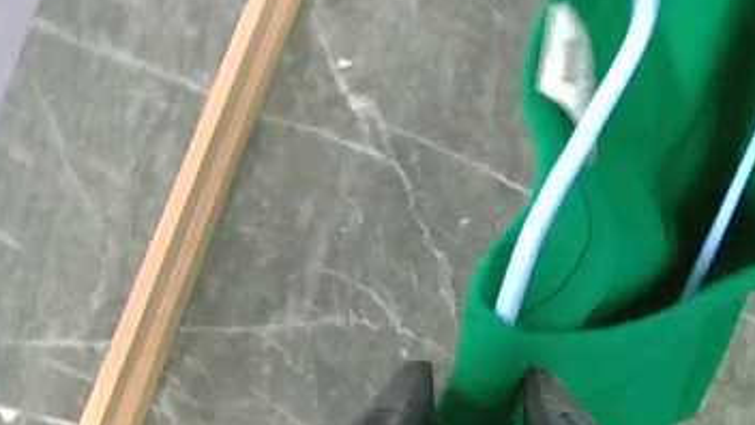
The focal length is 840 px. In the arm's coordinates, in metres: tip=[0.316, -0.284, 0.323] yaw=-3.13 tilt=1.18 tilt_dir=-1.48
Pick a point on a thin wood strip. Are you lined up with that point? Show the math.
Thin wood strip: pixel (125, 391)
Going straight down, the gripper lands at: (494, 386)
Offset right in the image: about -0.277 m
Offset up in the image: about 0.054 m
Image right, in the arm's axes = (cos(yaw), sin(yaw)) = (cos(-3.13), sin(-3.13)) = (-1.000, -0.012)
Image up, in the arm's axes = (-sin(yaw), cos(yaw)) = (0.012, -1.000)
Move = offset right * image right + offset up * image up = -0.277 * (-1.000, -0.012) + 0.054 * (0.012, -1.000) = (0.278, -0.051) m
Goal = tip + move = (0.316, -0.284) + (0.278, -0.051) = (0.594, -0.335) m
Distance to move = sqrt(0.278^2 + (-0.051)^2) = 0.283 m
Lined up (within 0.02 m)? 0.283 >= 0.02, so no
